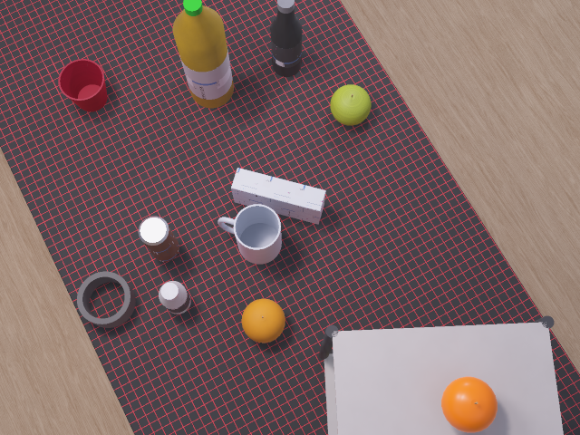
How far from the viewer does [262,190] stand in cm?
137.3

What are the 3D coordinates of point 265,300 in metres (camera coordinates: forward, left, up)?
(1.349, 0.043, -0.148)

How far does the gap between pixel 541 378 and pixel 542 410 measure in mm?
43

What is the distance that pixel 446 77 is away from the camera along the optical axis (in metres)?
2.41

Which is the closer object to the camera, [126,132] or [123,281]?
[123,281]

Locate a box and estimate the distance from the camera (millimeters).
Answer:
[278,195], 1370 millimeters

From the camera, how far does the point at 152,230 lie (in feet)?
4.28

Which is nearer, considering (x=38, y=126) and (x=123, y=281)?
(x=123, y=281)

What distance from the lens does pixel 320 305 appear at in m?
1.40

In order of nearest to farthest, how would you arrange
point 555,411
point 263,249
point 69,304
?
point 555,411
point 263,249
point 69,304

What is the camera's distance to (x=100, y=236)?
4.728ft

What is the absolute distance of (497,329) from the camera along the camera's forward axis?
3.546 feet

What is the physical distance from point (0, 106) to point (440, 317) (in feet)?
3.15

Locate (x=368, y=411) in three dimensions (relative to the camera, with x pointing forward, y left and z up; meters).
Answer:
(1.049, -0.109, -0.270)

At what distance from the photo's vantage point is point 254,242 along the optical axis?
4.699 feet

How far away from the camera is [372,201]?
1.46 metres

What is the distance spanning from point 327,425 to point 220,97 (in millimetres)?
652

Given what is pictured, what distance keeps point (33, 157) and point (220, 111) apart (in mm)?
379
